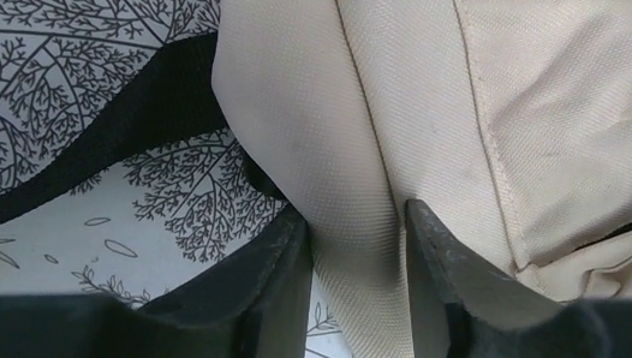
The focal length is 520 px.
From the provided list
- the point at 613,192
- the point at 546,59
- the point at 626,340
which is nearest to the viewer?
the point at 626,340

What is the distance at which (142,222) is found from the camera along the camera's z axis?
0.145m

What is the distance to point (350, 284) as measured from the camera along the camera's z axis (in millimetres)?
157

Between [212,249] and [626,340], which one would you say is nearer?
[626,340]

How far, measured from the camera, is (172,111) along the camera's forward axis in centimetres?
14.0

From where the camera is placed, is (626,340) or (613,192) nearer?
(626,340)

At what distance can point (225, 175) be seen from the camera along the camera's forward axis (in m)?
0.149

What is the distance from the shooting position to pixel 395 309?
16.0 centimetres

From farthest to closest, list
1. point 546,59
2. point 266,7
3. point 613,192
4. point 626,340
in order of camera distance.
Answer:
point 613,192 → point 546,59 → point 266,7 → point 626,340

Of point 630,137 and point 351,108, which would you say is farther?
point 630,137

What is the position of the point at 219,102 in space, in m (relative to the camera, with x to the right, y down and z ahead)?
(-0.026, -0.021, 0.143)

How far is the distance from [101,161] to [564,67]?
0.134 meters

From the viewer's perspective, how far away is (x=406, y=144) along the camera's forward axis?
0.143 metres

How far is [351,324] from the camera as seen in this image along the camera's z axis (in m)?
0.162

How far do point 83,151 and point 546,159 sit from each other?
5.30 inches

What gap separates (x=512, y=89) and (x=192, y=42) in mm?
93

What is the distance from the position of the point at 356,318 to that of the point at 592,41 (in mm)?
112

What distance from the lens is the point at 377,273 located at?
0.155m

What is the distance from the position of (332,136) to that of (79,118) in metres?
0.063

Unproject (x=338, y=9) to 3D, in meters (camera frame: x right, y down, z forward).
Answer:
(0.006, -0.044, 0.131)

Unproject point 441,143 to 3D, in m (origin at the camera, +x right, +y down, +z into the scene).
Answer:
(0.037, -0.010, 0.149)

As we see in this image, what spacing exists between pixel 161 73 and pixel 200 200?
36mm

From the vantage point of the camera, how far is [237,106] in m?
0.135
